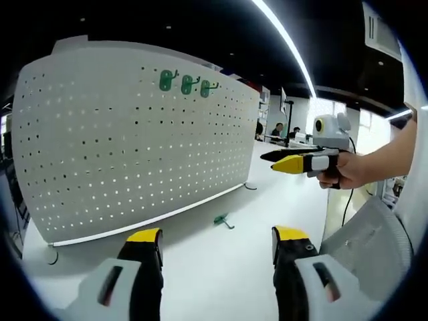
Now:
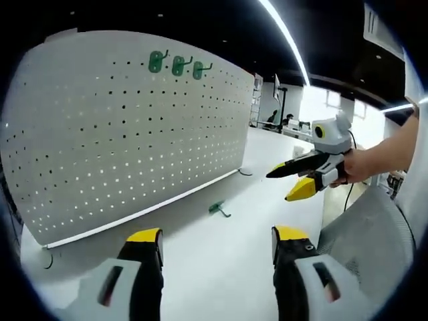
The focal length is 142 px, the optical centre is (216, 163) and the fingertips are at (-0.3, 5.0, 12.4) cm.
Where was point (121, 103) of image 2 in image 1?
[134, 119]
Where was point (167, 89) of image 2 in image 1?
[176, 106]
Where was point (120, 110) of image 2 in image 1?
[133, 125]
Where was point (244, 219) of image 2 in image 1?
[247, 230]
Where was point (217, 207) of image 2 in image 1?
[222, 219]
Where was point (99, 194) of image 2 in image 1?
[110, 201]
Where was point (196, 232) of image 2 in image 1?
[201, 241]
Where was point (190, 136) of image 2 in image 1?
[198, 151]
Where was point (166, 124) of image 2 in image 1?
[176, 140]
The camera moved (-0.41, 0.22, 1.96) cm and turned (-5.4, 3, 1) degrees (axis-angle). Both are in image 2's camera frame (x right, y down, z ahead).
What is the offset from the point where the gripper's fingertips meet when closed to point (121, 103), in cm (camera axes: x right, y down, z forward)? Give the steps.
Same point in image 1: (134, 119)
Lens distortion: too large to triangulate
Depth by eye ≈ 17.8 cm
Right of the camera ≈ -15.5 cm
Down from the camera ≈ -9.8 cm
Offset = (right, down, depth) - fingertips = (-15.5, -9.8, 17.8) - (-0.3, 5.0, 12.4) = (-15.2, -14.8, 5.4) cm
Between the fingers? no
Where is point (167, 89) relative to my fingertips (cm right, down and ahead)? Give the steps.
Same point in image 1: (176, 106)
Lens distortion: too large to triangulate
Depth by eye ≈ 23.2 cm
Right of the camera ≈ -9.3 cm
Down from the camera ≈ -14.2 cm
Offset = (right, down, depth) - fingertips = (-9.3, -14.2, 23.2) - (-0.3, 5.0, 12.4) = (-9.0, -19.2, 10.8) cm
Between the fingers? no
